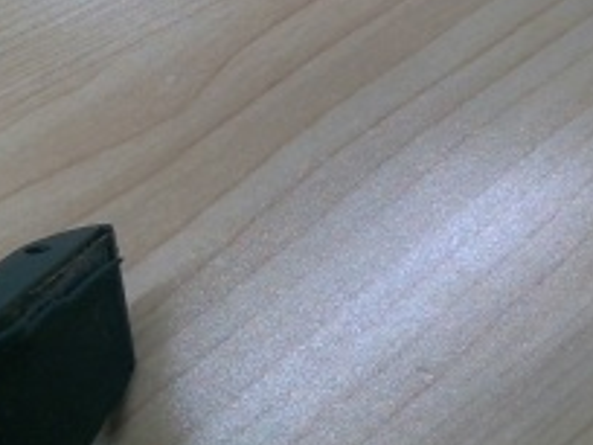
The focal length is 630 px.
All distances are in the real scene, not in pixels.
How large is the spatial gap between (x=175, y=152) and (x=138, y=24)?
31 mm

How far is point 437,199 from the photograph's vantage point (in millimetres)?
107

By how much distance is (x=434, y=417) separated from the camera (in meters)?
0.091

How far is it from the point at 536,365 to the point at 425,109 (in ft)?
0.165

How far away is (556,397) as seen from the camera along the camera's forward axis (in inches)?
3.54

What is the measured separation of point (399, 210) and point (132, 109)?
0.053 meters

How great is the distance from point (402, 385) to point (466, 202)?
0.033 meters

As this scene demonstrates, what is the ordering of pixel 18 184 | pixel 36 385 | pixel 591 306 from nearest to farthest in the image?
pixel 36 385, pixel 591 306, pixel 18 184

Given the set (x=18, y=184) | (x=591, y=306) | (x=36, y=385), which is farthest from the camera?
(x=18, y=184)

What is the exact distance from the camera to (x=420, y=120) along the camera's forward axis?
11.4cm

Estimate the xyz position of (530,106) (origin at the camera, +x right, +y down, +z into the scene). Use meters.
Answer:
(0.043, -0.022, 0.113)

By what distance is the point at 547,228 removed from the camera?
0.334ft

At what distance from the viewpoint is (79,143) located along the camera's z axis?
119mm

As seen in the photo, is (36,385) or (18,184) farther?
(18,184)

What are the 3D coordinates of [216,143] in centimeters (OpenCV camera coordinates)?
(-1.4, -1.4, 11.6)

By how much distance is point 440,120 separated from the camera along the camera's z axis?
0.113 m

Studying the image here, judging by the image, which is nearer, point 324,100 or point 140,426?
point 140,426

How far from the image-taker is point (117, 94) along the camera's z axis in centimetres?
12.4

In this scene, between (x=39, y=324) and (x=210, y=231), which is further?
(x=210, y=231)

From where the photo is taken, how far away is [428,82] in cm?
11.8

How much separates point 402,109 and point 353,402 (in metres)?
0.054

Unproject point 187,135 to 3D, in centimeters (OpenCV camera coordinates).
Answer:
(-1.9, -1.5, 11.8)
